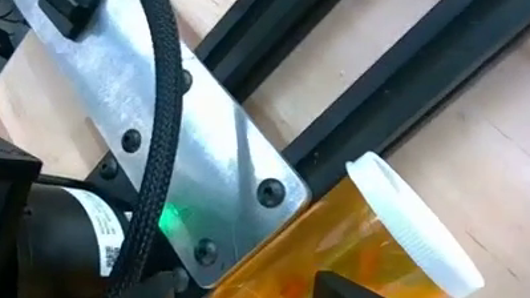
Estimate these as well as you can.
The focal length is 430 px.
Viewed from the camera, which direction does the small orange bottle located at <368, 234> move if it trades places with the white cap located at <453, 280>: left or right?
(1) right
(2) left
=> 1
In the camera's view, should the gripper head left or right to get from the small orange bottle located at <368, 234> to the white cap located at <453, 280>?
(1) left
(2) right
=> 2
